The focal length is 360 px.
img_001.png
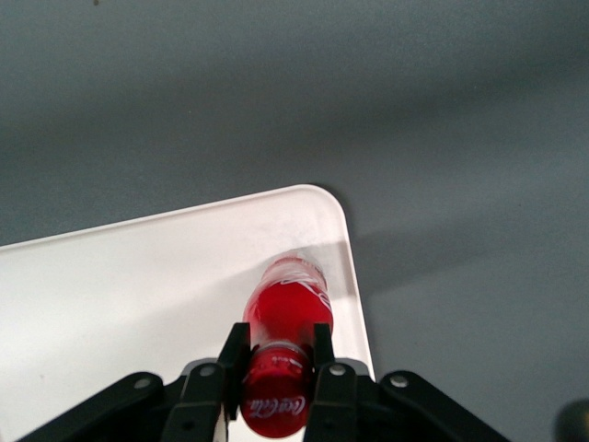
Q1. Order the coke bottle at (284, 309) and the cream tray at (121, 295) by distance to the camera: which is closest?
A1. the coke bottle

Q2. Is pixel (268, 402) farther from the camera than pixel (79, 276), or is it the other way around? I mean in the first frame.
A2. pixel (79, 276)

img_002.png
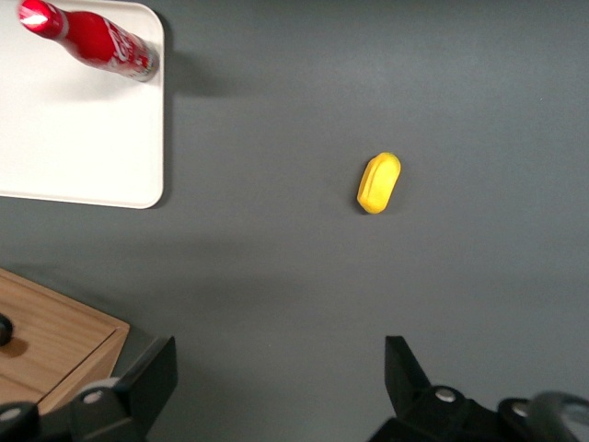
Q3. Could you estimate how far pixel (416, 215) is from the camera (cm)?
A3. 51.1 centimetres

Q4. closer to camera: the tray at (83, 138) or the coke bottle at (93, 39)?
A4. the coke bottle

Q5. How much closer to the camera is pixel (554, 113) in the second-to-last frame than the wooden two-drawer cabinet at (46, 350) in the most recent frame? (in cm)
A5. 14.8 centimetres

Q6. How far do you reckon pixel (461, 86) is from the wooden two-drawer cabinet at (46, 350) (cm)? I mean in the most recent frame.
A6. 63.6 centimetres

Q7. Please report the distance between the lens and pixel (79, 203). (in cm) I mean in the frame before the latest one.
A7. 30.6 centimetres

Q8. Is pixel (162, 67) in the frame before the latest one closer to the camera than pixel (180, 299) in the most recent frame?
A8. yes

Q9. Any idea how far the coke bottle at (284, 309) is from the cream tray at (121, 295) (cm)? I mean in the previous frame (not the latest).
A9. 21.7 centimetres

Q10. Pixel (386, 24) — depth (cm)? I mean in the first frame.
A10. 28.3 centimetres

